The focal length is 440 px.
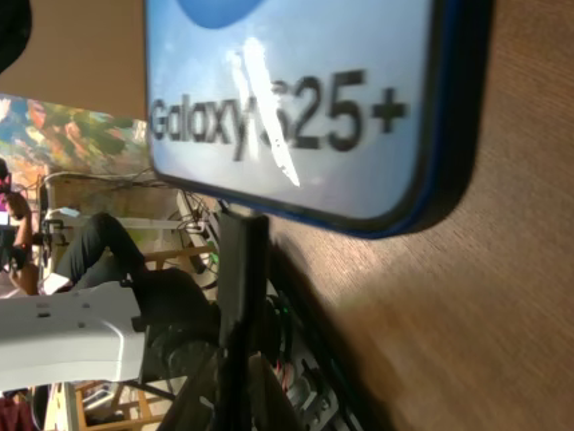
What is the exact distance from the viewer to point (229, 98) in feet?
0.225

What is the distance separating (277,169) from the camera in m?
0.060

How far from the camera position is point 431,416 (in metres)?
0.314

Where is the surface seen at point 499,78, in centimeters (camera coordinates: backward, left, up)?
(-28.8, -13.2, 8.6)

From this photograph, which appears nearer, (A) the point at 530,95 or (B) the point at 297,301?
(A) the point at 530,95

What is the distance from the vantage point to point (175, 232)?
98.20 inches

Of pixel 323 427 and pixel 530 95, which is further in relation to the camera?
pixel 323 427

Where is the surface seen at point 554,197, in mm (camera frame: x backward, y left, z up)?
(-260, -148, 10)

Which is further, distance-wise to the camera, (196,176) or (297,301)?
(297,301)

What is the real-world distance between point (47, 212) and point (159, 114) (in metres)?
2.246

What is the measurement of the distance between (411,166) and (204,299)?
325 millimetres

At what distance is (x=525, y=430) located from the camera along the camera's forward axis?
26.5cm

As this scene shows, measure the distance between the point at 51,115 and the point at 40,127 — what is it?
3.53 inches

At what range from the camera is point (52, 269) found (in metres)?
1.807

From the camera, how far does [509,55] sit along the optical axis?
284mm

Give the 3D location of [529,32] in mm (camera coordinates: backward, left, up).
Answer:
(-276, -143, 109)

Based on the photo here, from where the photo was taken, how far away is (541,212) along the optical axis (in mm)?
265

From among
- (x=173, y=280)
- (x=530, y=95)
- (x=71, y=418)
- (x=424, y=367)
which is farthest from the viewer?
(x=71, y=418)

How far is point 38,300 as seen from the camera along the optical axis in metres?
0.296

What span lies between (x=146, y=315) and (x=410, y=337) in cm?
19.5

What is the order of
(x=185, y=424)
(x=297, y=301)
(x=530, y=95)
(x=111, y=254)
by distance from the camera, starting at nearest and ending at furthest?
(x=185, y=424) < (x=530, y=95) < (x=297, y=301) < (x=111, y=254)

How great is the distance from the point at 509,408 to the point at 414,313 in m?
0.081

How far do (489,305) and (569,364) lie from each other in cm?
5.0
